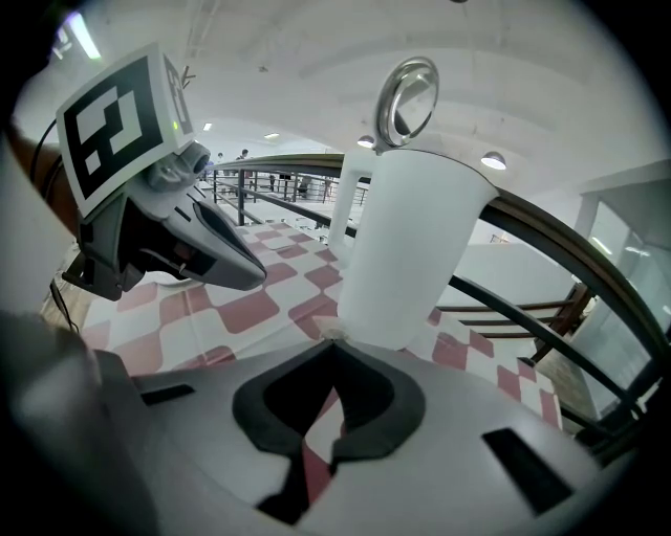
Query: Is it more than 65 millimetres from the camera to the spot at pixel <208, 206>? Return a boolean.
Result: True
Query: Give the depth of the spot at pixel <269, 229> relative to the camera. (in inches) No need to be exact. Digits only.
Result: 21
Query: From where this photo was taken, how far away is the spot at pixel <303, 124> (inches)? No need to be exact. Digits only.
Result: 142
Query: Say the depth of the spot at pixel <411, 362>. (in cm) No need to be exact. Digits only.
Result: 7
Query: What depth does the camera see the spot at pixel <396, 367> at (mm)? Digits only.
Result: 65
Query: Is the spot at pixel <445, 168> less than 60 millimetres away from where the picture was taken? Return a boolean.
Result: False
